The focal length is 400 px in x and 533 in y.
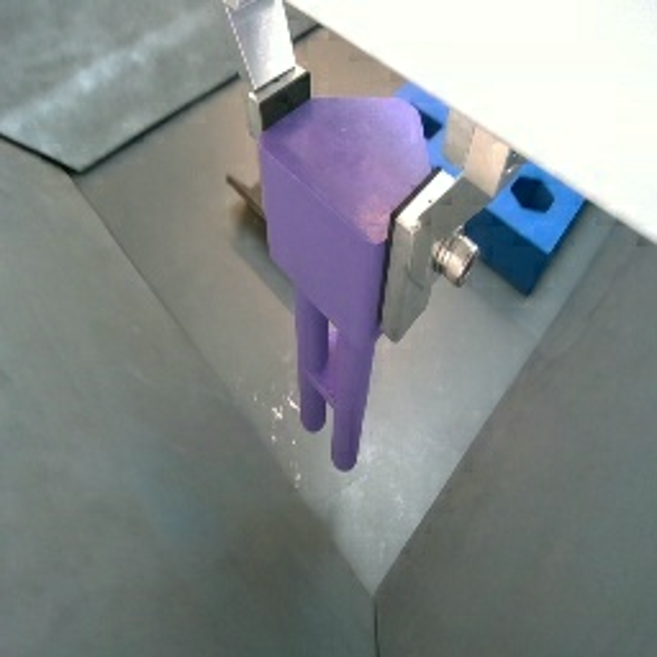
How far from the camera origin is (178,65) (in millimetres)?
553

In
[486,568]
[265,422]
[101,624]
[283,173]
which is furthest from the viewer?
[265,422]

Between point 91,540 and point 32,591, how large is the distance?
3.0 centimetres

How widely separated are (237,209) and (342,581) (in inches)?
12.96

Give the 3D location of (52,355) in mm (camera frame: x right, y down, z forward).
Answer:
(-185, 14, 274)

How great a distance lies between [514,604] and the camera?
0.722 ft

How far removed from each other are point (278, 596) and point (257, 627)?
2.3 centimetres

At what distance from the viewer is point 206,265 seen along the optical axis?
1.431 ft

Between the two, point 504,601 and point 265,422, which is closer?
point 504,601

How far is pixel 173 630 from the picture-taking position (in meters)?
0.195

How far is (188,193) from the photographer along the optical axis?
1.594 feet

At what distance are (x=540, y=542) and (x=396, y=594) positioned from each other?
96 millimetres

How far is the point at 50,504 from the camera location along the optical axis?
20.4cm

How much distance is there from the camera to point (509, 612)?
21.9 cm

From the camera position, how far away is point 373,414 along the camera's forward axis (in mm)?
357

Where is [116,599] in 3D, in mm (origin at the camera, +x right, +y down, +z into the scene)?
(-98, 98, 191)

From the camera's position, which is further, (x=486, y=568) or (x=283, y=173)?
(x=486, y=568)

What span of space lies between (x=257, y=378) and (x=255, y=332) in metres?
0.040

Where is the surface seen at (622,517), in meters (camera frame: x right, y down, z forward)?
(0.165, 0.078, 0.218)

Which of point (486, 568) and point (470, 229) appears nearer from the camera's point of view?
point (486, 568)

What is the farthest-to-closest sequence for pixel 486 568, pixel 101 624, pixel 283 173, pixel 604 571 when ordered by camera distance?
pixel 486 568 > pixel 604 571 > pixel 101 624 > pixel 283 173

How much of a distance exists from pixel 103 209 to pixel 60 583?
380mm

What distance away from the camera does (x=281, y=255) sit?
0.507ft
